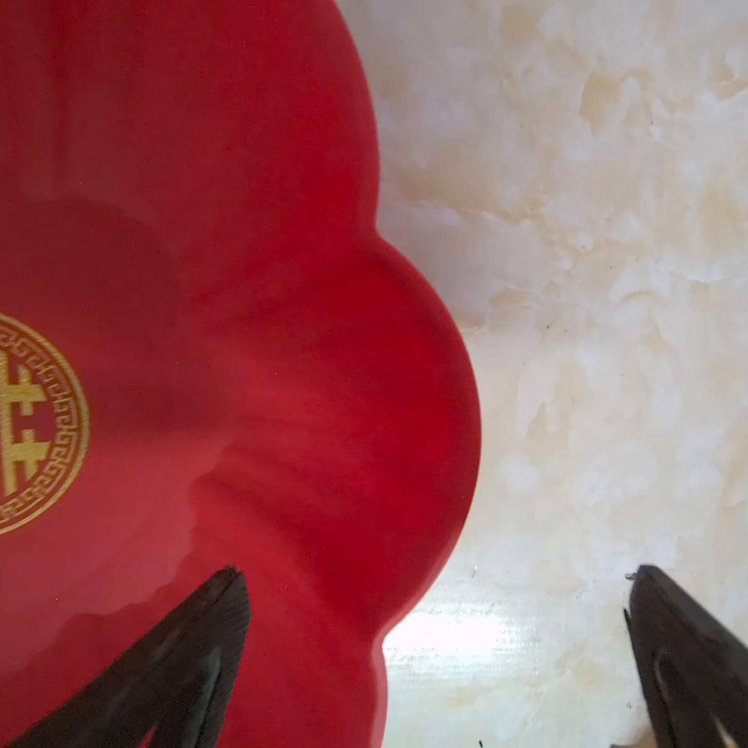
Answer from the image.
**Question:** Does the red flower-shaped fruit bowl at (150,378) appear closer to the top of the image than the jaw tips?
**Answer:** yes

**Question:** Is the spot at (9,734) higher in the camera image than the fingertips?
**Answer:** no

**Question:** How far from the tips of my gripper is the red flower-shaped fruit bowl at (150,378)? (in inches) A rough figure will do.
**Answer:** 4

